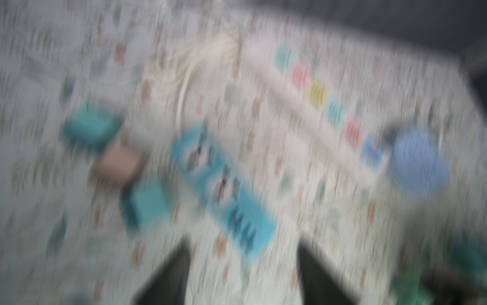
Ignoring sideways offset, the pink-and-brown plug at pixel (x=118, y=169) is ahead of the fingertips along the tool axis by 0.105 meters.
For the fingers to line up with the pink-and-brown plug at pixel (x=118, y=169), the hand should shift 0.139 meters to the left.
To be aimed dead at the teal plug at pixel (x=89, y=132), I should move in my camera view up.
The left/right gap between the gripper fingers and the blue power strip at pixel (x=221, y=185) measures 0.025 meters to the left.
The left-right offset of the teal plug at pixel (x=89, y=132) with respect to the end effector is 0.176 meters to the left.
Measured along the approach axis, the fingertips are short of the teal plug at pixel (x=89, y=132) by 0.127 meters.
